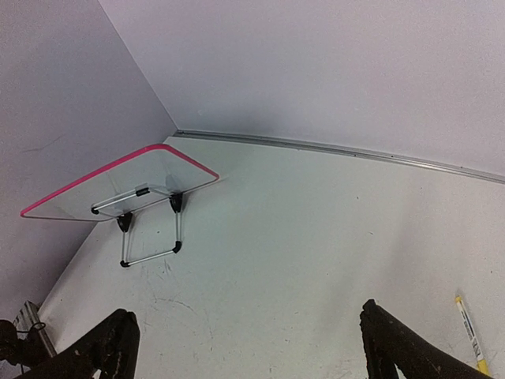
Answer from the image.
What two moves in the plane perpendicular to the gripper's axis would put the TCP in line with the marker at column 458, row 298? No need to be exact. Go 30 cm right and 17 cm down.
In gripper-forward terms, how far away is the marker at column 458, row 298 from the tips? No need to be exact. 12 cm forward.
